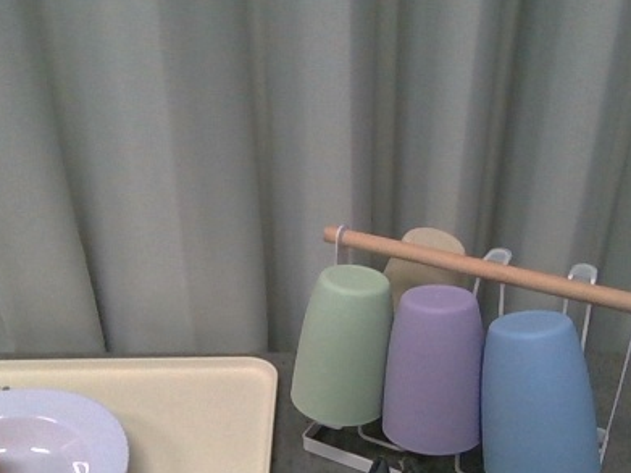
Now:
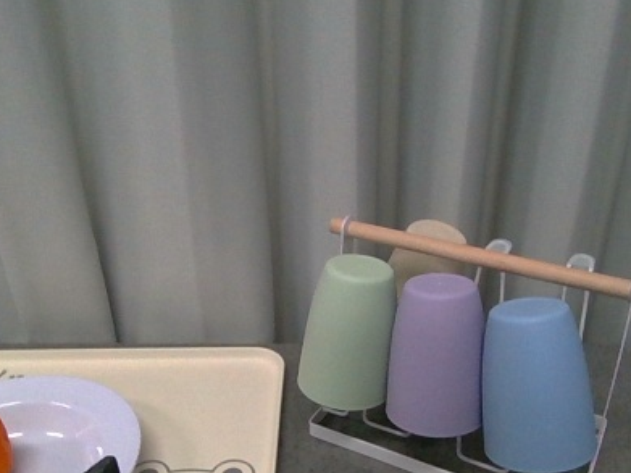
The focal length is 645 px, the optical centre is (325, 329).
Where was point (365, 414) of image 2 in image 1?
[360, 429]
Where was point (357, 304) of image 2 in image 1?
[352, 317]
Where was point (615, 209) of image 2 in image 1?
[616, 214]
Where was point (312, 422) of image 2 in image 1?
[306, 436]
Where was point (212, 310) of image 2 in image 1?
[203, 319]
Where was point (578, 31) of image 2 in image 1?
[579, 32]
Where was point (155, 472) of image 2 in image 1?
out of view
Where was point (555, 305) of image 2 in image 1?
[557, 320]
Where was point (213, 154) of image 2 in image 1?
[204, 159]
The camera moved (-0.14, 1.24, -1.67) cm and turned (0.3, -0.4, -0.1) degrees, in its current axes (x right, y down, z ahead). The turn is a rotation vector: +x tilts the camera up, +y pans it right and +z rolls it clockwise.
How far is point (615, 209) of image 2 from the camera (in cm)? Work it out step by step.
Match in image 1: (616, 214)
Lens distortion: small
Corrected for the turn = (616, 214) rotated by (-0.3, 0.4, 0.1) degrees = (621, 218)
Disparity in y = 218 - 209 = 9 px, too small to triangulate
Depth by eye: about 67.0 cm
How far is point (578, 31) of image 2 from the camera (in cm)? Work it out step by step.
Match in image 1: (579, 32)
Lens distortion: small
Corrected for the turn = (579, 32) rotated by (-0.3, 0.4, 0.1) degrees = (584, 36)
Disparity in x = 584 - 578 = 6 px, too small to triangulate
Depth by eye: about 56.3 cm
